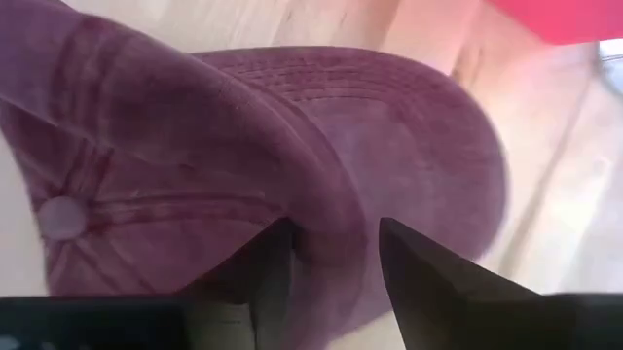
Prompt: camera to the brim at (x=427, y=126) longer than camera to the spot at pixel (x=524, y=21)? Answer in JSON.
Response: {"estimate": false}

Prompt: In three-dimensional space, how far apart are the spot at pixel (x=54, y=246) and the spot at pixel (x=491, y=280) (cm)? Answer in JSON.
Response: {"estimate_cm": 15.0}

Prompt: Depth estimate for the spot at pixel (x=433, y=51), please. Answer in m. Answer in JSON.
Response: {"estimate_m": 0.159}

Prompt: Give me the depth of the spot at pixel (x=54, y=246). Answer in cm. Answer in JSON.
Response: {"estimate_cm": 12.3}

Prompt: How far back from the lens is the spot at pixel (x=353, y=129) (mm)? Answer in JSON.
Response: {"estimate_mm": 137}

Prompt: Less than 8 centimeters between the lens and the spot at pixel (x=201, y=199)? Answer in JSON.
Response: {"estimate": false}

